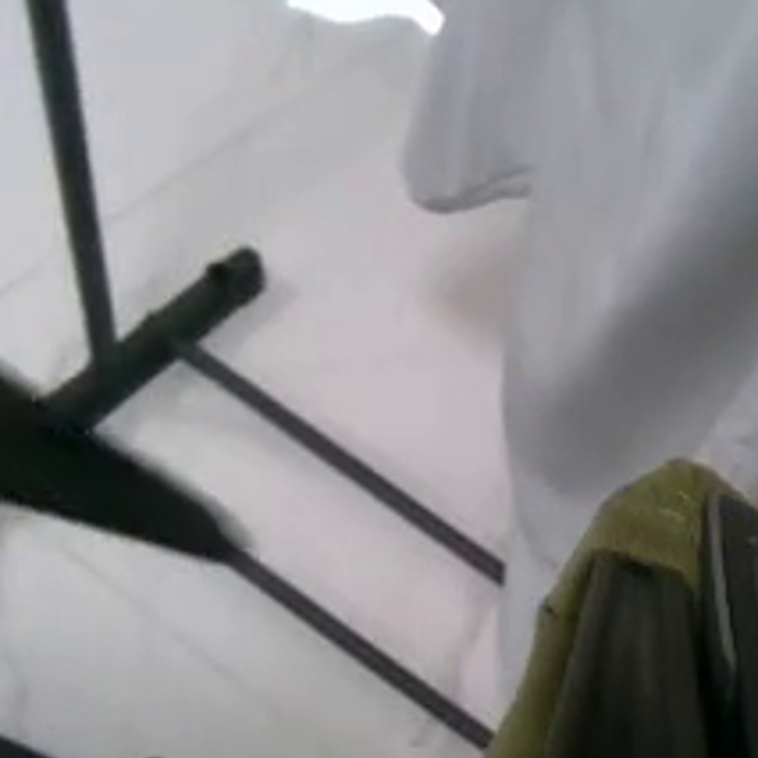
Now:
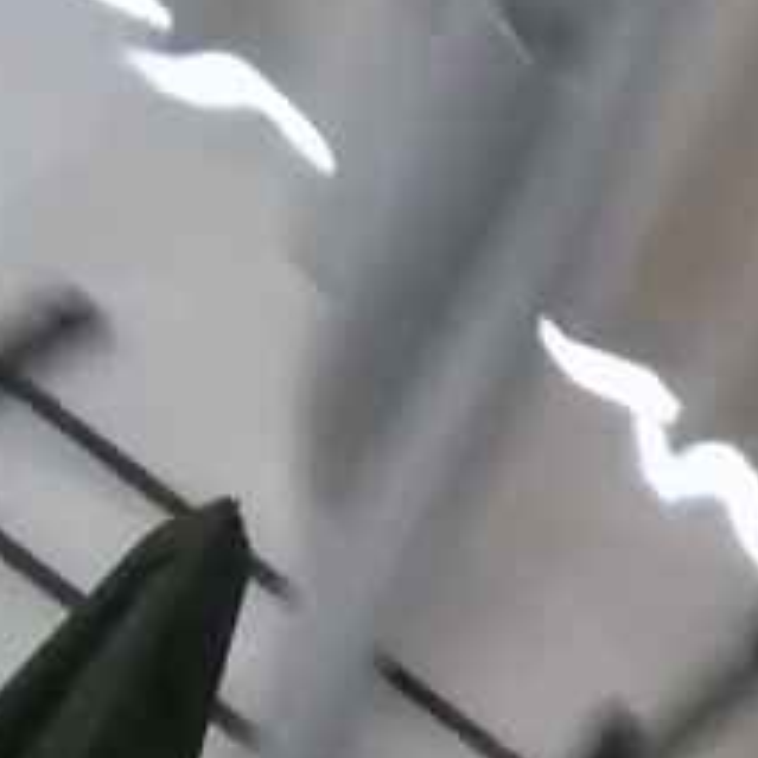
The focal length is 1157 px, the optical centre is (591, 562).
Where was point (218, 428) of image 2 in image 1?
[398, 389]
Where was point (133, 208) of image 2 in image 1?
[298, 158]
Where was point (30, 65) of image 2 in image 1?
[185, 15]
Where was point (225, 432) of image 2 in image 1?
[406, 392]
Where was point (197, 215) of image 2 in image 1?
[362, 160]
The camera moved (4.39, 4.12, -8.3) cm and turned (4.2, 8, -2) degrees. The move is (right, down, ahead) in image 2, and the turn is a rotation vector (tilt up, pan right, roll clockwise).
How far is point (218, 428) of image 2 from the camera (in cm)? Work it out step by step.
Match in image 1: (398, 389)
Lens distortion: small
With the camera's turn undone = (398, 389) rotated by (-4.2, -8, 2) degrees = (234, 461)
Parallax in y = 461 - 428 = 33 px
Pixels from centre = 461 - 562 = -101 px
Depth = (focal length * move down - pixels from centre * move ahead) / parallax = (1157 * 4.12 - (-101) * (-8.3)) / 33 = (4766.84 - 838.3) / 33 = 3928.54 / 33 = 119.0 cm
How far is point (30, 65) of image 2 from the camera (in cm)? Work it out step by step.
Match in image 1: (185, 15)
Lens distortion: small
With the camera's turn undone = (185, 15) rotated by (-4.2, -8, 2) degrees = (29, 70)
Parallax in y = 70 - 65 = 5 px, too small to triangulate
Depth by eye ~ 135.8 cm
